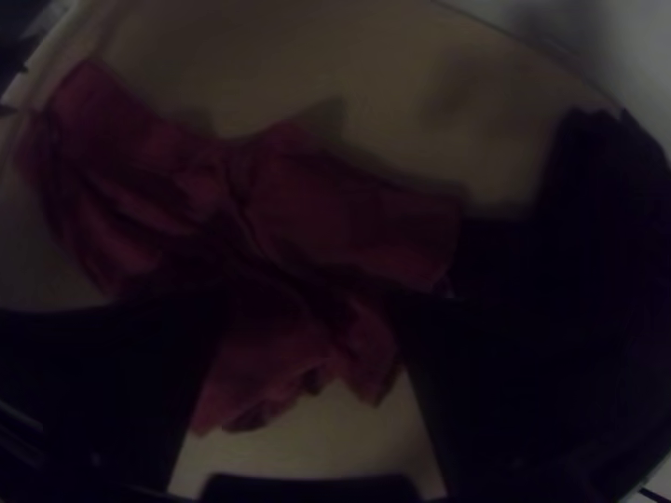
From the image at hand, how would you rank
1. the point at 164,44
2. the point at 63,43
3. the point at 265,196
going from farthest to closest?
the point at 63,43
the point at 164,44
the point at 265,196

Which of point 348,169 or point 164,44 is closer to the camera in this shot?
point 348,169

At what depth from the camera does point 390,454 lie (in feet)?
0.699

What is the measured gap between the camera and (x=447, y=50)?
0.879 ft

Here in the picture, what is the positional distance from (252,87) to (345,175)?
0.145m

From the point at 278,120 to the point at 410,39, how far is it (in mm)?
167

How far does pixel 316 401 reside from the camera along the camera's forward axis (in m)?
0.226

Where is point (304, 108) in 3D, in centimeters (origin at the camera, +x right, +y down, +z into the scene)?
(-2.7, -12.9, 26.9)

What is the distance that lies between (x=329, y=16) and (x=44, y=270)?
0.462 m

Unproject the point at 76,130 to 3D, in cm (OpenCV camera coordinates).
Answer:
(-33.2, -14.6, 29.0)

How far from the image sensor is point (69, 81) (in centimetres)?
30.8

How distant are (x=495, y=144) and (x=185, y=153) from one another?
0.284 meters

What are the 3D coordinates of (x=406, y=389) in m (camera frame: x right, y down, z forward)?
(0.054, 0.105, 0.222)

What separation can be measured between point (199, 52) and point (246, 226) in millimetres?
248

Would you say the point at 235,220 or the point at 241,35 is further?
the point at 241,35

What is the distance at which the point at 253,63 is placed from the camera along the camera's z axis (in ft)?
0.939

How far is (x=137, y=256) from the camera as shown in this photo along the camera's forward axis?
0.230 metres

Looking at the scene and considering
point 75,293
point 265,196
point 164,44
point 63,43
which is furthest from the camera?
point 63,43

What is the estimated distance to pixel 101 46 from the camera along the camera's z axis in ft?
1.101

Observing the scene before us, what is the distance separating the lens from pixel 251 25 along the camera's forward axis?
0.981ft

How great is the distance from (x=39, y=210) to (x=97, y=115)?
0.509 feet

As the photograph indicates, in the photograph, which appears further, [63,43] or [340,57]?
[63,43]

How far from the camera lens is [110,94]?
0.298 metres
